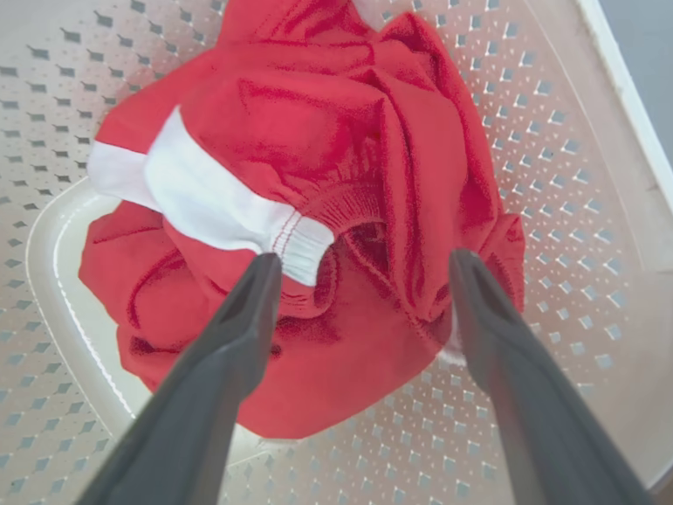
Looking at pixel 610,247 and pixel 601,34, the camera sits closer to pixel 601,34.
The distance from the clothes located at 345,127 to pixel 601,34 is 96 millimeters.
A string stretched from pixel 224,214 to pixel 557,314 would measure 168 millimeters.
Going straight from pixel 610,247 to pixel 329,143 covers 128 millimeters.
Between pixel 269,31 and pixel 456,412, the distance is 191 millimeters.
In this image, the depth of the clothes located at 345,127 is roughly 158 millimeters.
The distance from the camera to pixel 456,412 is 210 millimeters.
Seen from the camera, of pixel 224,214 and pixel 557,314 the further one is pixel 557,314.
